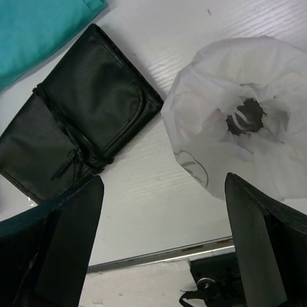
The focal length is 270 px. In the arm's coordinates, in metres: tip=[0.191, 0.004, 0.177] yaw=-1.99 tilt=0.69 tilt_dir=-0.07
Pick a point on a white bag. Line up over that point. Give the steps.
White bag: at (261, 116)
Where the gripper would land: (185, 155)
Error right in the picture ≈ 0.051 m
Error up in the picture ≈ 0.027 m
Picture right, in the arm's axes = (cos(yaw), sin(yaw)) = (cos(-1.99), sin(-1.99)) = (-0.407, -0.913)
Picture up, in the arm's axes = (-sin(yaw), cos(yaw)) = (0.913, -0.407)
Move = error right · picture right + error up · picture up = 0.051 · (-0.407, -0.913) + 0.027 · (0.913, -0.407) = (0.004, -0.058) m
Goal = tip + move = (0.191, 0.004) + (0.004, -0.058) = (0.195, -0.054) m
Length of the move = √(0.004² + (-0.058)²) = 0.058 m
Lined up to begin with (within 0.02 m)? 0.058 ≥ 0.02, so no
